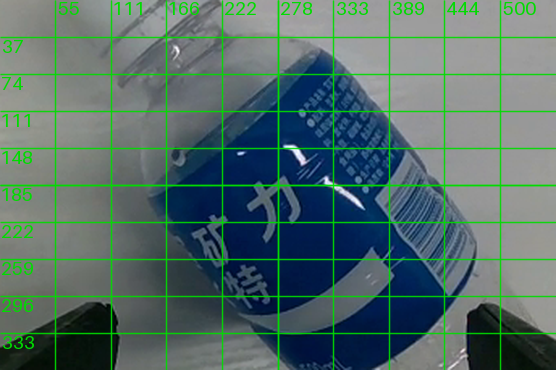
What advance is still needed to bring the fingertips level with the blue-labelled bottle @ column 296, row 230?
9 mm.
